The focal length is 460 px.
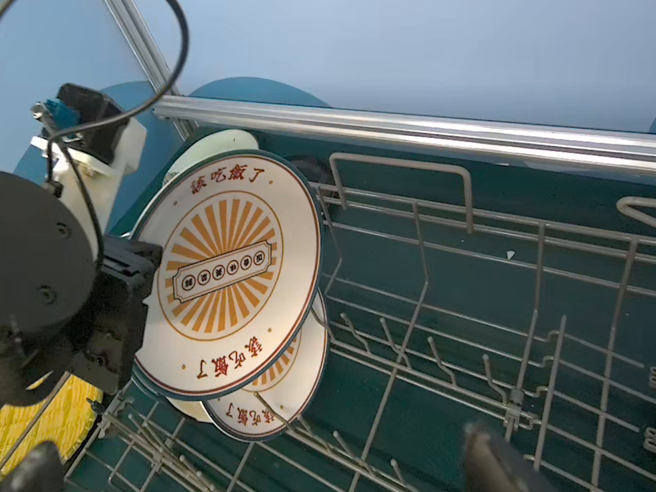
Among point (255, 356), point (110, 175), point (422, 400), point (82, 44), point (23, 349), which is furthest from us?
point (82, 44)

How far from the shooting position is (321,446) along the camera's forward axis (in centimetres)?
49.8

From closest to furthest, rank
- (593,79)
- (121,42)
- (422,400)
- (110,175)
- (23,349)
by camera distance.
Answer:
(23,349) < (110,175) < (422,400) < (593,79) < (121,42)

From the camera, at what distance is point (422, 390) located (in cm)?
51.7

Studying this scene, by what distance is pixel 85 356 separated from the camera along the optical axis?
0.22 meters

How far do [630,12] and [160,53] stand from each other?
723 mm

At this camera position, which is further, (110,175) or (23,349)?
(110,175)

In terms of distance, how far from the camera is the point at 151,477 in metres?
0.51

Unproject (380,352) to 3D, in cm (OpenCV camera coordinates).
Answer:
(5.2, 10.8, 55.2)

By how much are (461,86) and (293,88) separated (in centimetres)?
26.9

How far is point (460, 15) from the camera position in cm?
55.2

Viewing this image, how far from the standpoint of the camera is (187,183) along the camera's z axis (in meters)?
0.38

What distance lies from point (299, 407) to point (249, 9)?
530mm

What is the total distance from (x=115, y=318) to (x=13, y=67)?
641mm

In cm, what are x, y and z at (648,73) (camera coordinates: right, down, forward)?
(32.2, -17.0, 52.6)

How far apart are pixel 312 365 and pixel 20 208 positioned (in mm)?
392

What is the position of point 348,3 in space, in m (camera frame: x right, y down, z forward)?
(0.023, -0.301, 0.598)

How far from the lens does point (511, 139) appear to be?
0.60m

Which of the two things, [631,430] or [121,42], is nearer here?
[631,430]

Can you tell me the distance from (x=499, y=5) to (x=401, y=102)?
18.6 cm

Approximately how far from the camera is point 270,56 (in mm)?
725

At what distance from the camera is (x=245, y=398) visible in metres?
0.47

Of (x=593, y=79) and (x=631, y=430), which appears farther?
(x=593, y=79)
